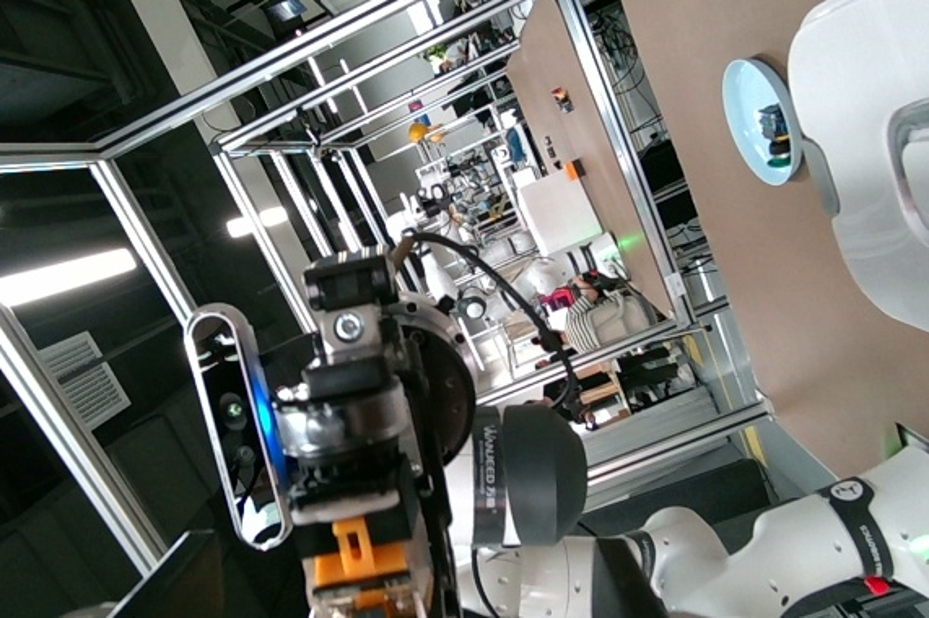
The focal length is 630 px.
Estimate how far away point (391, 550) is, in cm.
16.3
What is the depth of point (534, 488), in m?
0.424
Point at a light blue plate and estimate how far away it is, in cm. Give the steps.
Position in the image: (754, 87)
Endpoints: (742, 61), (783, 183)
Size in the image = √((783 - 742)² + (183 - 61)²) = 129 px
Real size ≈ 17.2 cm
Depth = focal length × real size / size in the image = 630 × 17.2 / 129 = 84.0 cm
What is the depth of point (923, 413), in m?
0.787
